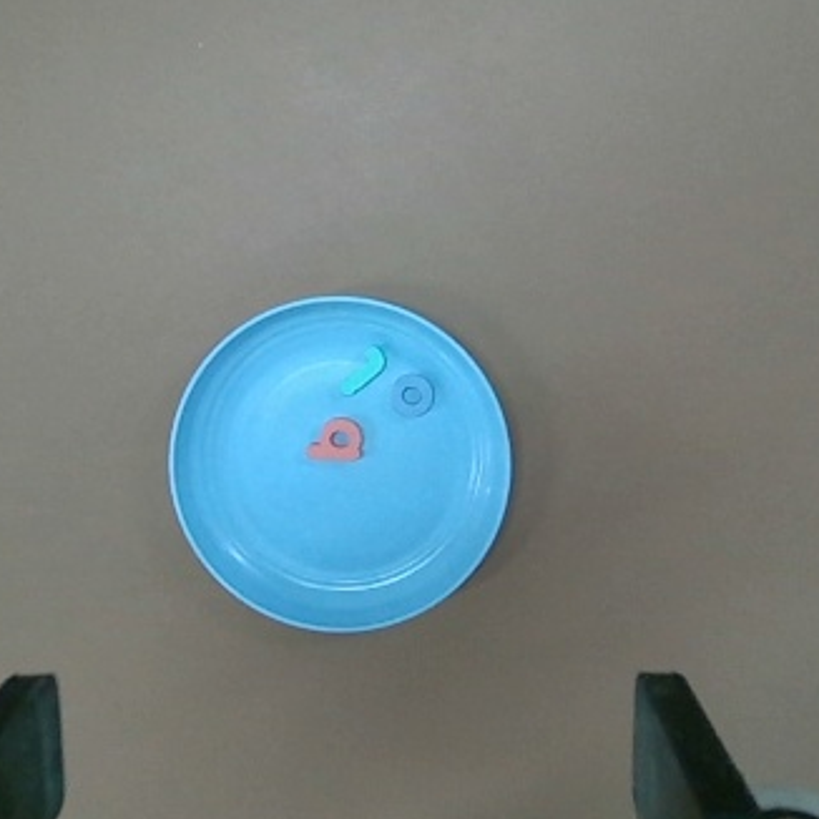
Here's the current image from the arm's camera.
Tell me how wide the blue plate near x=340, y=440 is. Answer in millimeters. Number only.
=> 196
